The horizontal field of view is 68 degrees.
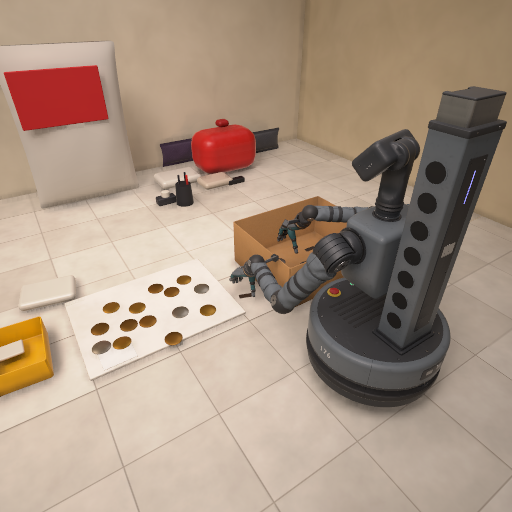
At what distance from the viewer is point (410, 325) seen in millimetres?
1050

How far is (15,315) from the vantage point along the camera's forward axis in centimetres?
154.6

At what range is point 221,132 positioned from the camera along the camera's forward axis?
265.4cm

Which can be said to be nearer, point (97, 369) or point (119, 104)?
point (97, 369)

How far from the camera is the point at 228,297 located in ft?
5.319

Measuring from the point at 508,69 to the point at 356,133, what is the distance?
1.099 m

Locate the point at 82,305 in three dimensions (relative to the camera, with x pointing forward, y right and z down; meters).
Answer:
(1.576, -0.725, 0.207)

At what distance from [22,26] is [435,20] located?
231.6 centimetres

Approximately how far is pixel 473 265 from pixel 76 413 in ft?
5.948

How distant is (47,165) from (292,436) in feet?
6.434

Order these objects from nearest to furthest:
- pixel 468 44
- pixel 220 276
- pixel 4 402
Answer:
1. pixel 4 402
2. pixel 220 276
3. pixel 468 44

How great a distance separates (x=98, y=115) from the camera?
212.4 centimetres

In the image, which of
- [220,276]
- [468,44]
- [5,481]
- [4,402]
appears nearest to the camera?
[5,481]

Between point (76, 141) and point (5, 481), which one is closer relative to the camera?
point (5, 481)

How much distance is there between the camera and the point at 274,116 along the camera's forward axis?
3.266m

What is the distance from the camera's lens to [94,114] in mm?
2110

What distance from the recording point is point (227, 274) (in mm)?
1780

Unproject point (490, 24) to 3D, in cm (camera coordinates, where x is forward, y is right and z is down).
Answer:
(192.9, 119.9, -118.4)

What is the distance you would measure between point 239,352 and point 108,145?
1.560 meters

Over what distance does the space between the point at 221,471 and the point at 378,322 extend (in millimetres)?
640

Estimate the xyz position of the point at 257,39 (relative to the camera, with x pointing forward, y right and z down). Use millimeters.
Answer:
(2854, 11, -1638)

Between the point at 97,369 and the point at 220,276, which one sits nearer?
the point at 97,369

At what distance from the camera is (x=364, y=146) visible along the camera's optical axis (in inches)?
112.82
